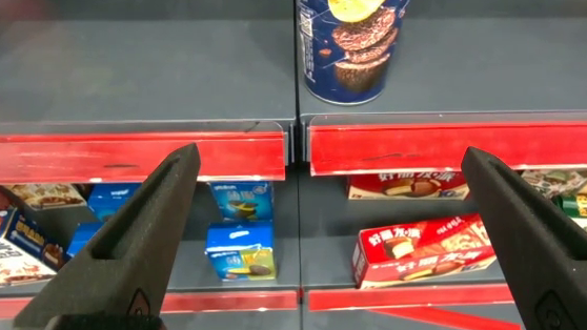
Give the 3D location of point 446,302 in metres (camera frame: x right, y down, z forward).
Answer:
(0.248, 0.222, 0.544)

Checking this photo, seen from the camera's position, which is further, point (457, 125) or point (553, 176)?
point (553, 176)

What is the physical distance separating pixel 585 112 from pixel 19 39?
48.3cm

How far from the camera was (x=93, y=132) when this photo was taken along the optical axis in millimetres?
268

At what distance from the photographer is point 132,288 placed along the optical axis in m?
0.073

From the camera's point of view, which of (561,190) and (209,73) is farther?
(561,190)

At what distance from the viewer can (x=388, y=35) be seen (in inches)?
8.84

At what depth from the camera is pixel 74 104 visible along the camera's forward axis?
0.889ft

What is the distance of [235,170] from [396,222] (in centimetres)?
41.5

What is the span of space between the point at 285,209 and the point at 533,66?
0.441 metres

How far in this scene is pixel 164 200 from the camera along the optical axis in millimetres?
90

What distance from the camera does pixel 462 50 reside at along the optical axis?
0.975 feet

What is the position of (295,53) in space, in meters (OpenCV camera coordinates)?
(0.002, -0.098, 0.301)

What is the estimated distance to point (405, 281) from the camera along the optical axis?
0.534 metres

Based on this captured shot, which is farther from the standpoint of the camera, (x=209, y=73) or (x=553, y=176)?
(x=553, y=176)

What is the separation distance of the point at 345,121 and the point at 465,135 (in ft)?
0.306

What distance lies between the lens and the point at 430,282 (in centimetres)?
54.6

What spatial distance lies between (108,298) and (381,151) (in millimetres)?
228

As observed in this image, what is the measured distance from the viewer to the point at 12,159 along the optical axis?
273 millimetres

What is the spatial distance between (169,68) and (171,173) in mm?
219

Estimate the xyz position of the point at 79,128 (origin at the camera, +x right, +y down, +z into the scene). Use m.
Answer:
(-0.160, -0.027, 0.265)
